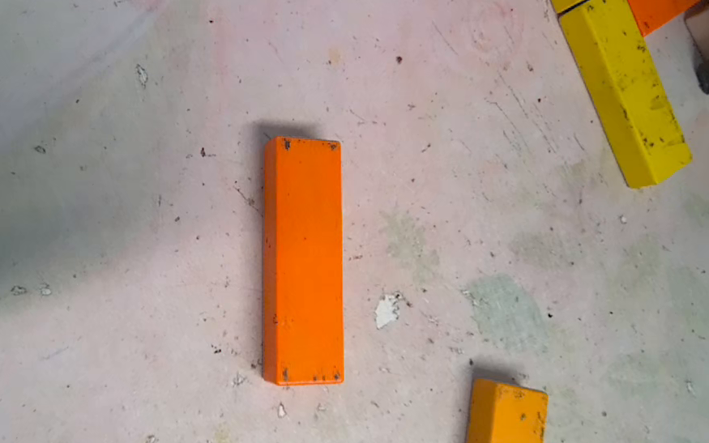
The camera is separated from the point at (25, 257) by 0.171 m.
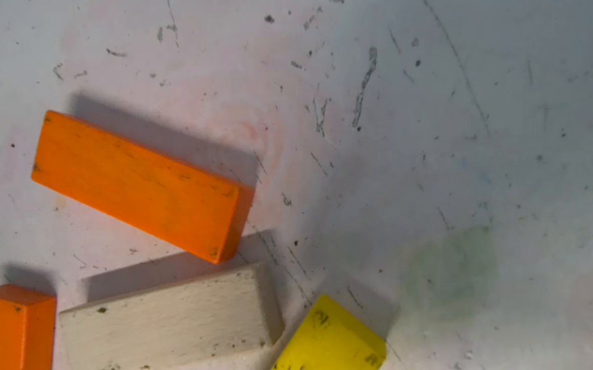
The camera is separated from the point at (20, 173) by 0.172 m.
